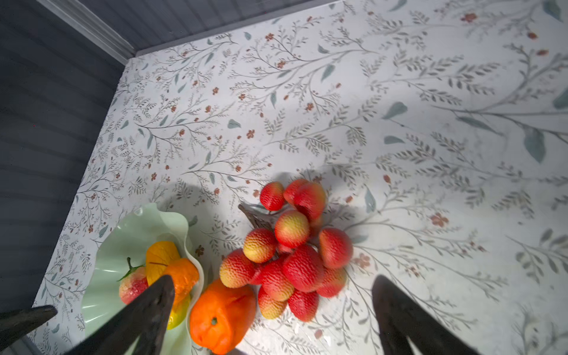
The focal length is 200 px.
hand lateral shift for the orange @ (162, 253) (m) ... left: 0.170
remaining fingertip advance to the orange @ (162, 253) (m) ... 0.163
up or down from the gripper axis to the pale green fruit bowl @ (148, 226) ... down
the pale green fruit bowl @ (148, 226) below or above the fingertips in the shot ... above
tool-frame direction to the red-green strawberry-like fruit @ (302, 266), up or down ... down
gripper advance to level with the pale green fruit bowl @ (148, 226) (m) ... 0.199
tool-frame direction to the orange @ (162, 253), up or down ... down
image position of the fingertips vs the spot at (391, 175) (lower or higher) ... lower
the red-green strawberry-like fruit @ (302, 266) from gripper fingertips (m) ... 0.103
